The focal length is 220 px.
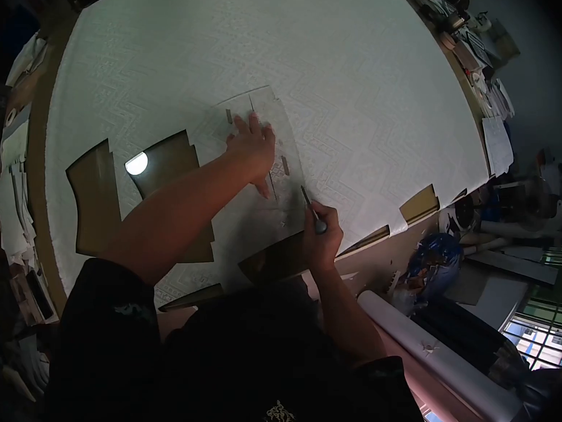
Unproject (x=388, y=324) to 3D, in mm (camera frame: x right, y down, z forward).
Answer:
(618, 642, 1039)

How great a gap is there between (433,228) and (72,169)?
228.1 cm

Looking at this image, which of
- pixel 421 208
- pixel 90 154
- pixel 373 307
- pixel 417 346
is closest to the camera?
pixel 90 154

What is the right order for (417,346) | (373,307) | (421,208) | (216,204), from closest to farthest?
(216,204) < (421,208) < (417,346) < (373,307)

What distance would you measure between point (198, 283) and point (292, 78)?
0.508m

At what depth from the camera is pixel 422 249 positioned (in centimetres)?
154.7

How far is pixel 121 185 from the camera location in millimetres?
391

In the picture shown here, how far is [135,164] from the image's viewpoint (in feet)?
5.438

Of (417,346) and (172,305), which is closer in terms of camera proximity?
(172,305)

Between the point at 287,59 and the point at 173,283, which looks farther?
the point at 287,59

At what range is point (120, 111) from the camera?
391 mm

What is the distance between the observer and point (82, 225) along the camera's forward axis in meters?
0.370

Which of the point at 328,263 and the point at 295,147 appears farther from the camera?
the point at 295,147

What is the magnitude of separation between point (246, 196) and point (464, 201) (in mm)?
2344

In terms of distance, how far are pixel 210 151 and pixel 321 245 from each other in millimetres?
290

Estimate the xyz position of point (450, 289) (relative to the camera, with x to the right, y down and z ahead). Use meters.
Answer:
(1.433, 0.660, 1.375)

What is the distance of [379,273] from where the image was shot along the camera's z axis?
150.5 centimetres

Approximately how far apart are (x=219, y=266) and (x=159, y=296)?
0.514ft

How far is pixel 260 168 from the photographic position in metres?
0.341

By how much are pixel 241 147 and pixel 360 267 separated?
136.1cm

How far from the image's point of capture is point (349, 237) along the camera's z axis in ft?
1.570

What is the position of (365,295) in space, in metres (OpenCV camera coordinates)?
(0.582, 0.573, 1.369)

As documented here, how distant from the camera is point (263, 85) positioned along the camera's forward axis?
17.69 inches
